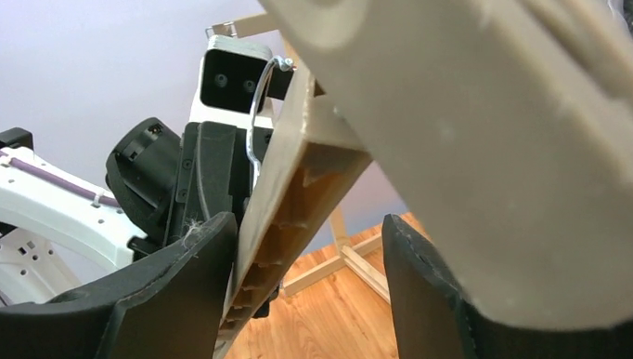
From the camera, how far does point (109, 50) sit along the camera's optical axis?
25.88 inches

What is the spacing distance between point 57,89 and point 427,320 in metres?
0.747

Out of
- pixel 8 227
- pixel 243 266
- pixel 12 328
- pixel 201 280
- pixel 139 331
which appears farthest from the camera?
pixel 8 227

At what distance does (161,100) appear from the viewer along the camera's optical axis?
0.707 meters

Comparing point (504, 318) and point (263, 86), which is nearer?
point (504, 318)

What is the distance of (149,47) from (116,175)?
1.451 ft

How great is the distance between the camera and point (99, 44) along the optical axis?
65.0 cm

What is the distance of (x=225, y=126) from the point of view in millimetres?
241

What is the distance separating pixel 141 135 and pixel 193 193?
104 millimetres

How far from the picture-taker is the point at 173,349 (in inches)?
3.39

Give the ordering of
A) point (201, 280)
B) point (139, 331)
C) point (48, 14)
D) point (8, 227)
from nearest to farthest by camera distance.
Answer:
point (139, 331), point (201, 280), point (8, 227), point (48, 14)

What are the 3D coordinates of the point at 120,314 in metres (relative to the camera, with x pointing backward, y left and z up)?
(-0.064, 0.031, -0.021)

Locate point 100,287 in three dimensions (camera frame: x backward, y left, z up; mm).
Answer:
(-81, 43, -22)

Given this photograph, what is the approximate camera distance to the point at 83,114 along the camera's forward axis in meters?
0.678

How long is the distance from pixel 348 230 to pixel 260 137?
0.674 metres

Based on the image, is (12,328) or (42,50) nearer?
(12,328)

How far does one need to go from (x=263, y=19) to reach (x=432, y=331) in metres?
0.587

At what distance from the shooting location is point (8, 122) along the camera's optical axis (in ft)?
2.136

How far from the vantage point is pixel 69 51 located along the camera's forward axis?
64.0cm

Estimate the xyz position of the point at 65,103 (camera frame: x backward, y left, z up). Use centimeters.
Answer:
(-66.4, 41.7, 12.6)

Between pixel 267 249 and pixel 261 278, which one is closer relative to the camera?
pixel 267 249

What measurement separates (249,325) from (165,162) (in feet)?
1.592

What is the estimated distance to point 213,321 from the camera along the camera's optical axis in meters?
0.114
